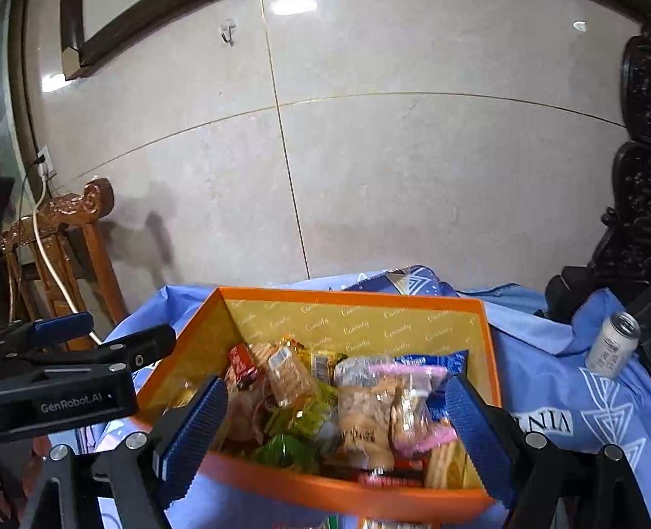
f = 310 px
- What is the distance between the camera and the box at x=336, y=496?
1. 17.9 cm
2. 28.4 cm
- 1.
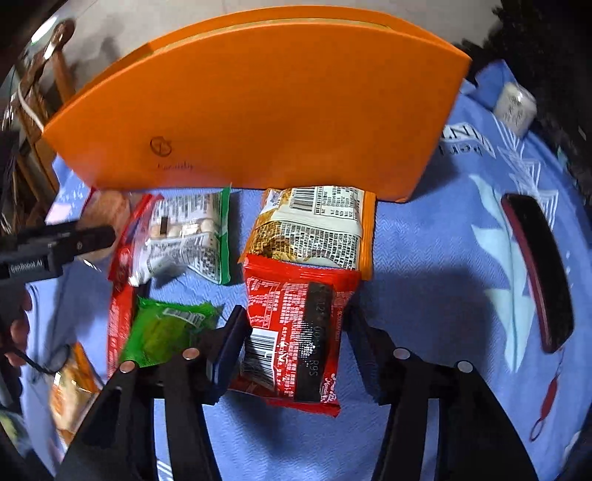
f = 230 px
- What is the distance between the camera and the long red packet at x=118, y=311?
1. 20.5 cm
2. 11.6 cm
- 2.
